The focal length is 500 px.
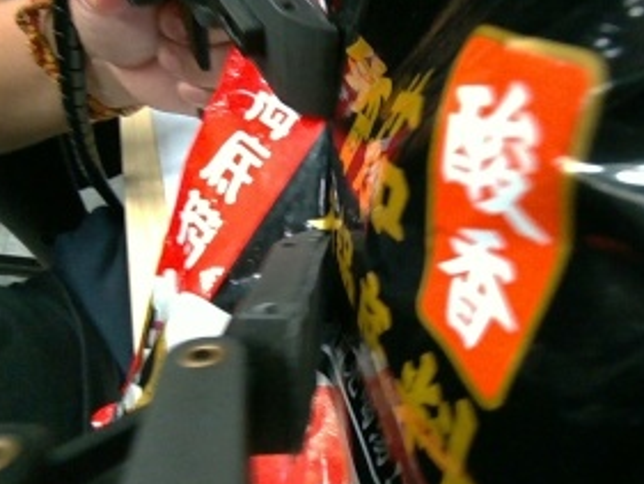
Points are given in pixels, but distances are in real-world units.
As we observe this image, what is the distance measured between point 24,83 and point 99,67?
0.07 meters

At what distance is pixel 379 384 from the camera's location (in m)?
0.09

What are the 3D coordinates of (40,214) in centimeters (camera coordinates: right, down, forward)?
(-23.1, -2.3, 43.4)

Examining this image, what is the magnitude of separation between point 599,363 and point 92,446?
2.48 inches

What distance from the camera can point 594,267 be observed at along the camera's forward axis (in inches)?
1.83

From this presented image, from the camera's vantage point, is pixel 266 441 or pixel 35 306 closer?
pixel 266 441

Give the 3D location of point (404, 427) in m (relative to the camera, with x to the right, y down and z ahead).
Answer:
(0.013, 0.029, 0.078)

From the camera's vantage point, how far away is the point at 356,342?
0.09 metres

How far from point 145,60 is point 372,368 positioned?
19.0 centimetres

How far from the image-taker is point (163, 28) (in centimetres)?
20.3

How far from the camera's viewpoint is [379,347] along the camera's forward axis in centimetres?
8.4

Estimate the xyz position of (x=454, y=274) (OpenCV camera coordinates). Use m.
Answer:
(0.017, 0.004, 0.063)

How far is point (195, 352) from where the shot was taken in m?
0.07

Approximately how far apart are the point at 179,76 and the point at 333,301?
0.16m

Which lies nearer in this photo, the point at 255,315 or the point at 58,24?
the point at 255,315

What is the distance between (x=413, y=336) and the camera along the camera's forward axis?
2.85 inches

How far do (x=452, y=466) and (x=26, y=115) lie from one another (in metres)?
0.33

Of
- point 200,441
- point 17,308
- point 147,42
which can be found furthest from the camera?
point 17,308

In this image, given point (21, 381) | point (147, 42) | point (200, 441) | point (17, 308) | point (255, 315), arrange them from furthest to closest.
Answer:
point (17, 308)
point (21, 381)
point (147, 42)
point (255, 315)
point (200, 441)

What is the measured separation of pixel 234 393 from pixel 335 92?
0.295 feet

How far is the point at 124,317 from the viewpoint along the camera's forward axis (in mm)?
296

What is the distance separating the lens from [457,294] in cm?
6.3

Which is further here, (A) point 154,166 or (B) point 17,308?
(A) point 154,166
